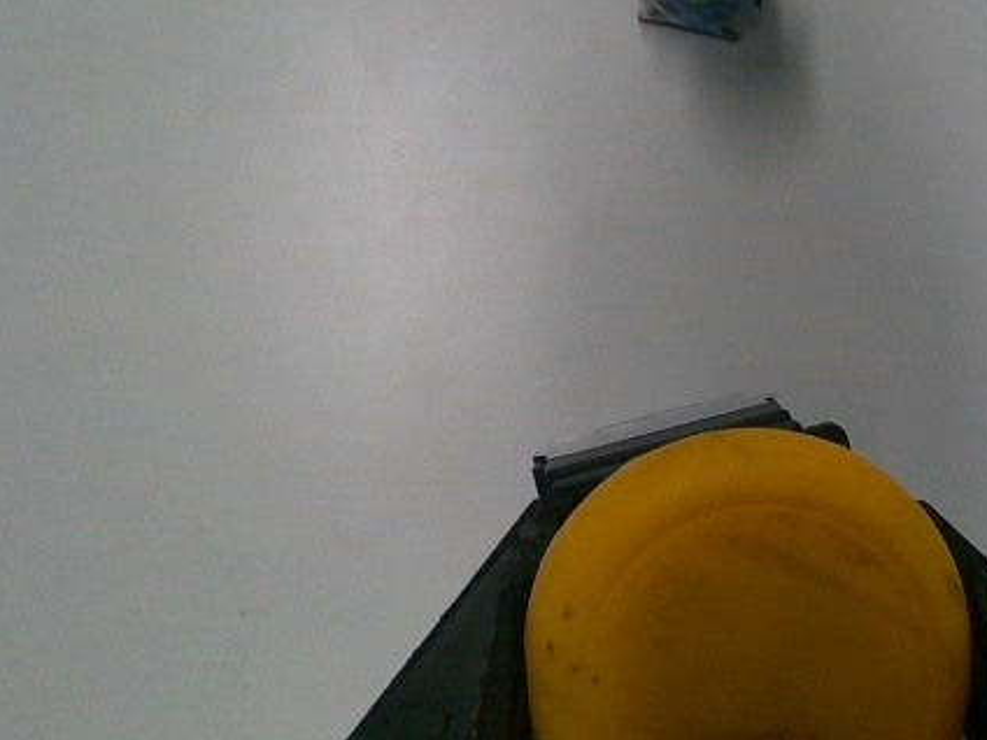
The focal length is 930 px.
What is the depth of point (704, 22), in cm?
27.3
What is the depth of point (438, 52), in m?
0.272
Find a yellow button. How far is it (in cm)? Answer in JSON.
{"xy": [750, 627], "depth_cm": 7.3}
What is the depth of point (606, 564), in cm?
7.4
